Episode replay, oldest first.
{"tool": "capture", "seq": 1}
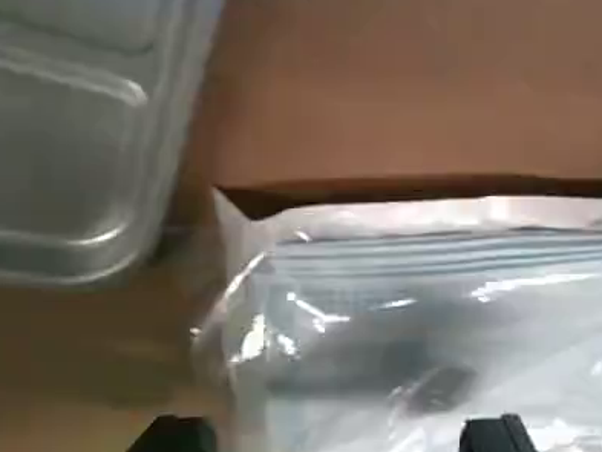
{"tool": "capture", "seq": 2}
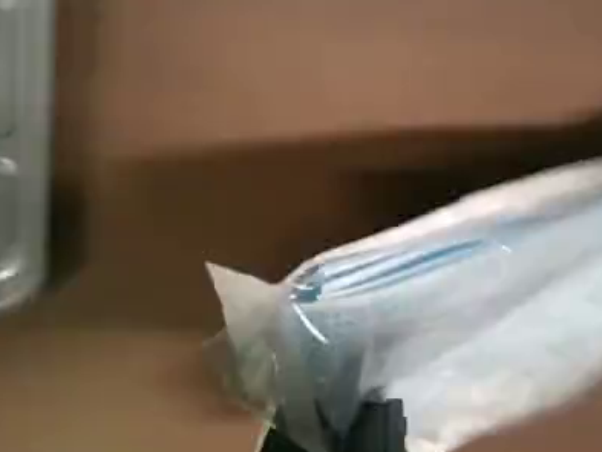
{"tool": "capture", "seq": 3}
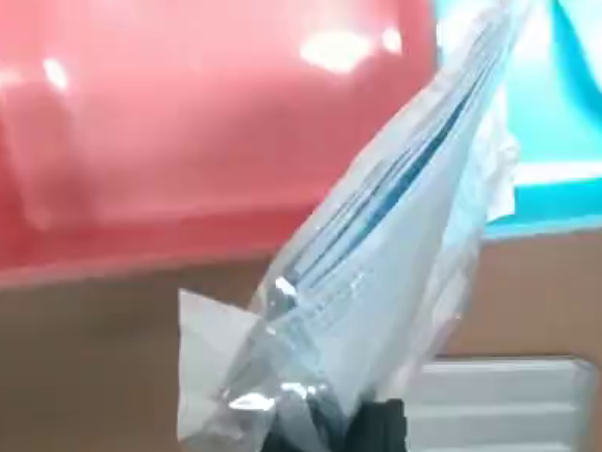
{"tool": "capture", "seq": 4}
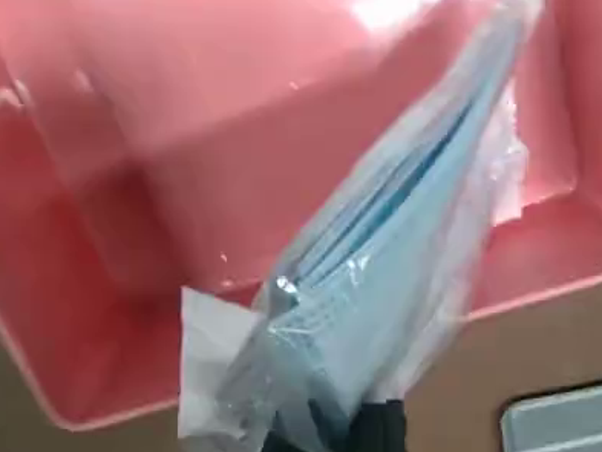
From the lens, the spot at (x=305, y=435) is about thirteen centimetres away.
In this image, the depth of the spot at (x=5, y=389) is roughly forty-three centimetres.
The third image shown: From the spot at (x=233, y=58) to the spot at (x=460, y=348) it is thirty-one centimetres.
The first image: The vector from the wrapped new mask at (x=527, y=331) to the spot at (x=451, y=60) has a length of eight centimetres.
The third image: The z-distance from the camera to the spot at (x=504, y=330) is fifty-one centimetres.
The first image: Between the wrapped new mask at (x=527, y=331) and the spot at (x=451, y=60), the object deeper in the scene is the wrapped new mask at (x=527, y=331).
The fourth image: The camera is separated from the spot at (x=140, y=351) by thirty-six centimetres.
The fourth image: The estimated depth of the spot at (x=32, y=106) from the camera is thirty-six centimetres.
